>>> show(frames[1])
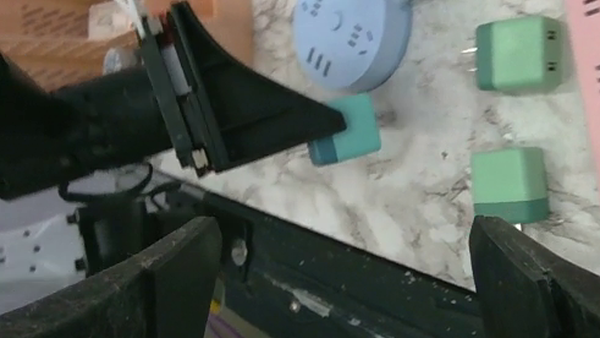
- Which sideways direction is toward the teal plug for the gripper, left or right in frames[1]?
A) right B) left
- A) right
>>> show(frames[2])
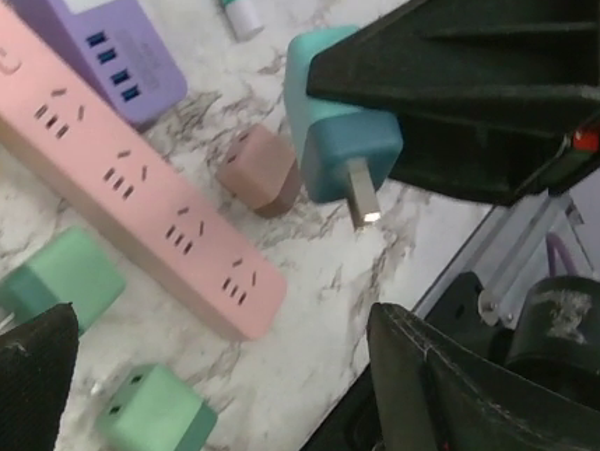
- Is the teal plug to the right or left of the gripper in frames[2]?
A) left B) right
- A) left
